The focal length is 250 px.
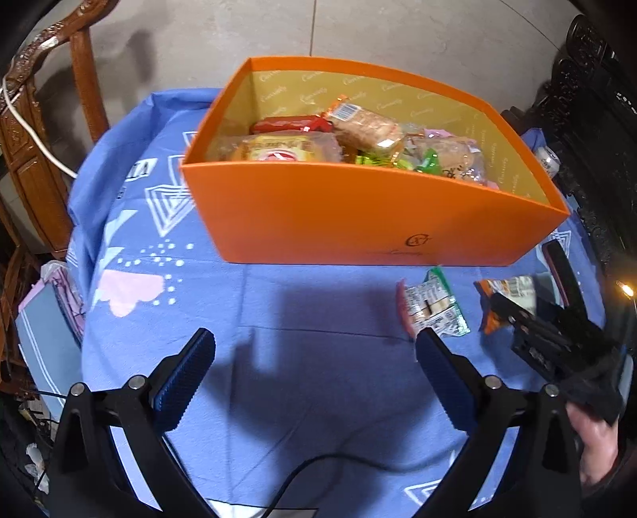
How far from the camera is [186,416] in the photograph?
0.150 m

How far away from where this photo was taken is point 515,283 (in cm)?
18.1

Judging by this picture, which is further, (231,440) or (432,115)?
(432,115)

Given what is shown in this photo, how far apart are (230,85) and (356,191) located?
15.5 cm

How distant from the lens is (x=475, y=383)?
62 millimetres

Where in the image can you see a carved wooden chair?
[39,128]

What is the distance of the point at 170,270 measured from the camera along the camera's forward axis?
0.678 feet

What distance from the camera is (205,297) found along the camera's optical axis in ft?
0.651

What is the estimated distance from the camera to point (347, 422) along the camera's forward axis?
16.1cm

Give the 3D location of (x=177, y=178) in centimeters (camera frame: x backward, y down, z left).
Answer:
(-26.1, -10.6, 17.3)

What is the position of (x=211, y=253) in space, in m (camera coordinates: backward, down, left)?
(-0.218, -0.009, 0.098)

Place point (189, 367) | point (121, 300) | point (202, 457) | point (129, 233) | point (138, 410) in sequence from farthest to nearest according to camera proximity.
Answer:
point (129, 233) → point (121, 300) → point (202, 457) → point (189, 367) → point (138, 410)

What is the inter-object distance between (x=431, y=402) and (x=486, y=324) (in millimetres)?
92

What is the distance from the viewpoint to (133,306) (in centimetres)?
18.5

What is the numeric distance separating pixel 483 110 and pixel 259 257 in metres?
0.371

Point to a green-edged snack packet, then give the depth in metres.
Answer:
(432, 307), 0.187 metres

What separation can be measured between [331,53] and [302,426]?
49.5cm

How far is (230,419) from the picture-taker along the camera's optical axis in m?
0.154

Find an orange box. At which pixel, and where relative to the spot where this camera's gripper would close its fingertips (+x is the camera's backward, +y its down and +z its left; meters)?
[358, 215], offset (-0.023, -0.065, -0.028)

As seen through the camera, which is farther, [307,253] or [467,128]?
[467,128]
